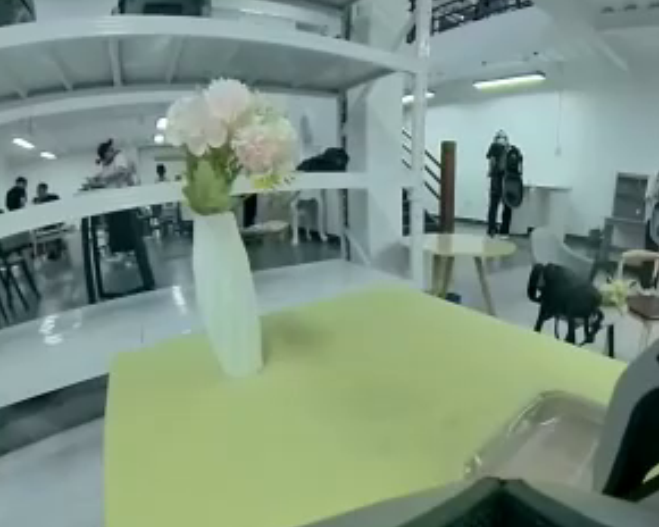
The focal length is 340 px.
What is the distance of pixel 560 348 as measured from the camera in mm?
434

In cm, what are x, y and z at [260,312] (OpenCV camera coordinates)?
(-23.6, 16.0, 123.3)

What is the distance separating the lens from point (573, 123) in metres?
3.633

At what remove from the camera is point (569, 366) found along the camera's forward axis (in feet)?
1.252

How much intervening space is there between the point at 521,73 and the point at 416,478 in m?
5.355

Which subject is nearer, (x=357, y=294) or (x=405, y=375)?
(x=405, y=375)

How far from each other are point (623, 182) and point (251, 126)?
4.679 m

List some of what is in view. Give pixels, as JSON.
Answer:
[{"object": "tray", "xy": [537, 435]}]

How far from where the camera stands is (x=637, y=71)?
111.07 inches

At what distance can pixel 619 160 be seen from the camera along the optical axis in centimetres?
320.2

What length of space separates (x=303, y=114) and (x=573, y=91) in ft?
11.638

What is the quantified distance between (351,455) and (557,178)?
4.918m

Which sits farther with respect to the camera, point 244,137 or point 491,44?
point 491,44

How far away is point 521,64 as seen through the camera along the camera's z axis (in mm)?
4120

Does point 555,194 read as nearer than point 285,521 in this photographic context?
No

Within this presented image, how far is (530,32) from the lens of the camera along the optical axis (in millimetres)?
3200

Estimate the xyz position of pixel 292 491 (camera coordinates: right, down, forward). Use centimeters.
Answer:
(-4.7, 19.4, 28.0)

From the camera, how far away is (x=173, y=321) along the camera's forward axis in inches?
47.59
